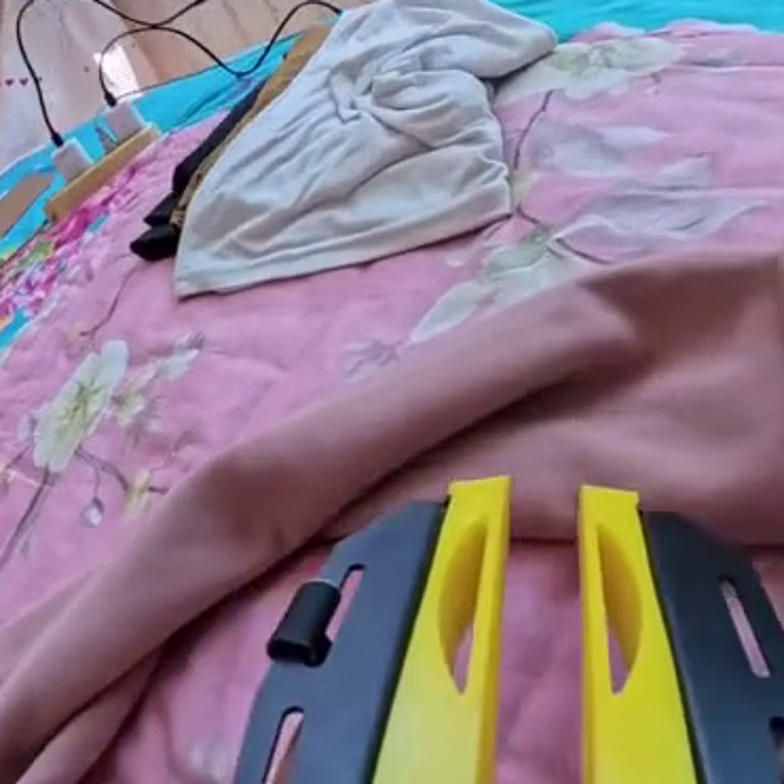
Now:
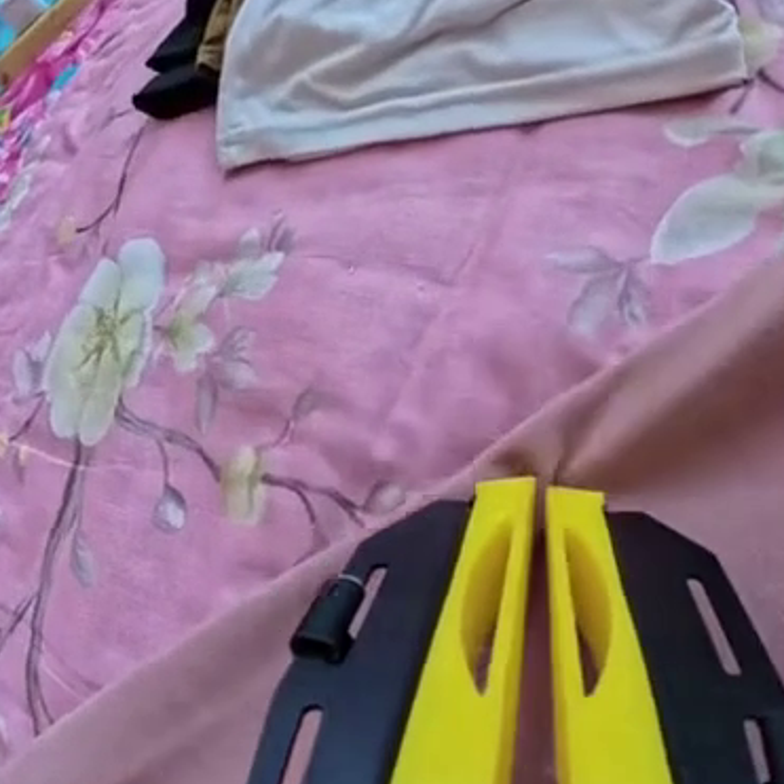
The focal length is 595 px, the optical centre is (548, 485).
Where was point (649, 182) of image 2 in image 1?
[422, 293]
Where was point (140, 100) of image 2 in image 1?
[135, 246]
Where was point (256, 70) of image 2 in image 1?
[204, 230]
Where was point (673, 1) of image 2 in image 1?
[457, 166]
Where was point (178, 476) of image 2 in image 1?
[102, 491]
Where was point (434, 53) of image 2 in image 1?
[312, 218]
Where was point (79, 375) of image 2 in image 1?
[58, 426]
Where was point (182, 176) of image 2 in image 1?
[151, 300]
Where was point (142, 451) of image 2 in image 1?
[85, 474]
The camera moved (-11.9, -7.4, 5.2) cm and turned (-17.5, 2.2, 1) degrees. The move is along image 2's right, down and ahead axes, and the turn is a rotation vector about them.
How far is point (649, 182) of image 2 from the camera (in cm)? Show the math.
Match in image 1: (422, 293)
Lens distortion: too large to triangulate
Estimated depth ≈ 20.1 cm
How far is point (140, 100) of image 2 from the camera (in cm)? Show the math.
Match in image 1: (135, 246)
Lens distortion: too large to triangulate
Estimated depth ≈ 25.3 cm
